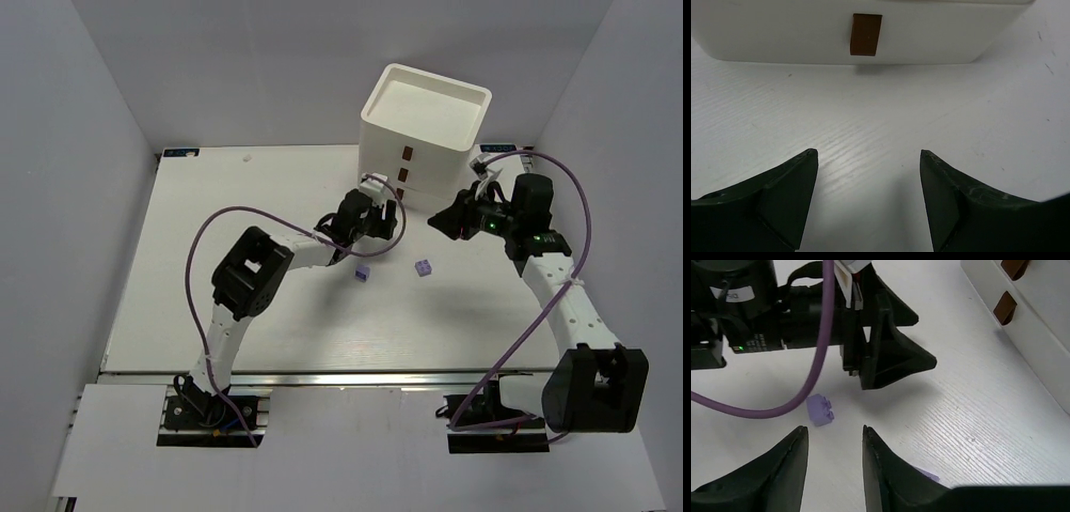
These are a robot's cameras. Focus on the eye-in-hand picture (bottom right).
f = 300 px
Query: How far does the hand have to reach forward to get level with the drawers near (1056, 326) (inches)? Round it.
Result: ~5 inches
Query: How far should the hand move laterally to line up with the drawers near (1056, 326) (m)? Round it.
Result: 0.18 meters right
